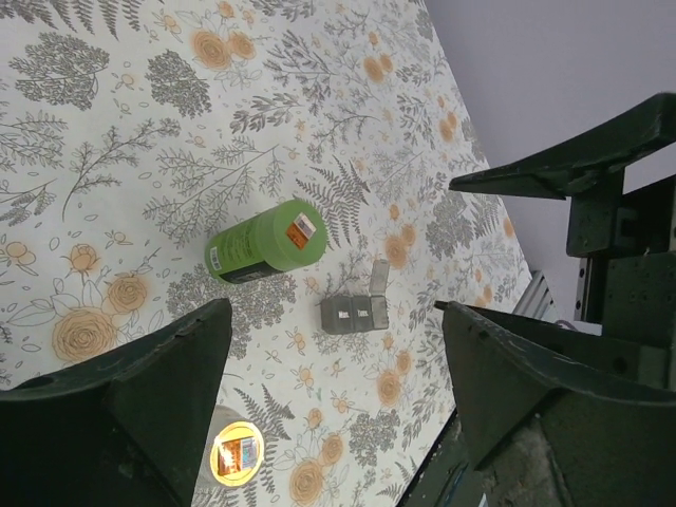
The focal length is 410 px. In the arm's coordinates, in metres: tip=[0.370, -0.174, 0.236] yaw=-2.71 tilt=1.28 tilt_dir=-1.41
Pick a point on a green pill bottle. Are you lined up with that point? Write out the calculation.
Green pill bottle: pixel (285, 238)
Spot straight below the gripper: (135, 349)
Error right in the picture: about 0.056 m
Error up in the picture: about 0.074 m
Picture right, in the arm's axes = (cos(yaw), sin(yaw)) = (cos(-2.71), sin(-2.71)) = (-0.908, -0.418)
Picture up, in the arm's axes = (-sin(yaw), cos(yaw)) = (0.418, -0.908)
Move = error right * picture right + error up * picture up = 0.056 * (-0.908, -0.418) + 0.074 * (0.418, -0.908) = (-0.020, -0.091) m
New position = tip + move = (0.370, -0.174) + (-0.020, -0.091) = (0.350, -0.265) m
Length of the move = sqrt((-0.020)^2 + (-0.091)^2) = 0.093 m
Lined up (within 0.02 m)? 0.093 >= 0.02, so no
